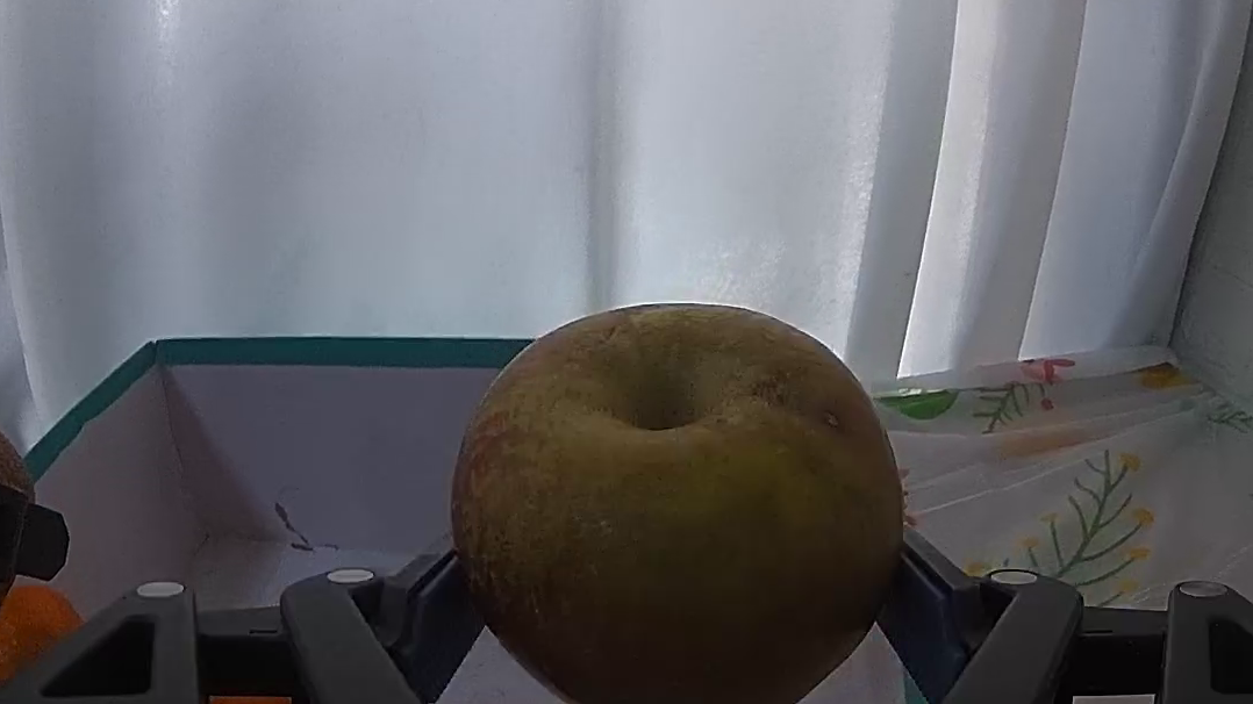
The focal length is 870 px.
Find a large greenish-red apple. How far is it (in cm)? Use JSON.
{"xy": [681, 501], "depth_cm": 9.6}
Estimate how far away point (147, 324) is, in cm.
38.3
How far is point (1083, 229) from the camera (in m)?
0.509
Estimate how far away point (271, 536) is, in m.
0.371
